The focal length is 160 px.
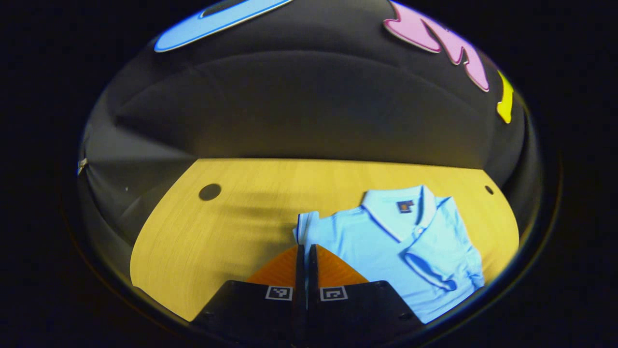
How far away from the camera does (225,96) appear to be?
19.5 centimetres

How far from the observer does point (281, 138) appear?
0.29 meters

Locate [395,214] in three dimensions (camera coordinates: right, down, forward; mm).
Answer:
(145, 67, 221)

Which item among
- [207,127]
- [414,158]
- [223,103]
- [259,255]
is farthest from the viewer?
[414,158]

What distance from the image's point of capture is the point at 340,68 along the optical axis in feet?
0.53

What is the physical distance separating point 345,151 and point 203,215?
315 mm

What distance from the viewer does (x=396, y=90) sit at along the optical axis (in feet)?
0.59

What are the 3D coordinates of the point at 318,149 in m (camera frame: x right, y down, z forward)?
(0.021, -0.069, 0.316)

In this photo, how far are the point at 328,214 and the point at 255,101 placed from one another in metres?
0.24

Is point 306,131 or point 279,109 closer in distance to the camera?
point 279,109

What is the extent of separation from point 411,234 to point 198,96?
0.44 m

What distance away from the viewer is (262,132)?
0.28 meters

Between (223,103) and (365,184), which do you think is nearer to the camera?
(223,103)

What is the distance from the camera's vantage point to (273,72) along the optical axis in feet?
0.55

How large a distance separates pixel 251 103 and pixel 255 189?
0.17 meters

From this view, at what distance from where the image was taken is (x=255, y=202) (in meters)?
0.25

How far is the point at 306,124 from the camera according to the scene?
0.26 meters

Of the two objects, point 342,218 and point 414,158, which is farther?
point 414,158

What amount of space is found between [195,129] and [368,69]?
0.34m

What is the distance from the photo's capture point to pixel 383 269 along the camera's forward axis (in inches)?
6.09

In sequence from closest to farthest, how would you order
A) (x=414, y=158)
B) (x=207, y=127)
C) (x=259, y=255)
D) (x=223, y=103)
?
(x=259, y=255) → (x=223, y=103) → (x=207, y=127) → (x=414, y=158)

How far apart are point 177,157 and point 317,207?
40.1 centimetres

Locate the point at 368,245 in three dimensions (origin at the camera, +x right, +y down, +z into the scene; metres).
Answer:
(0.085, 0.107, 0.189)
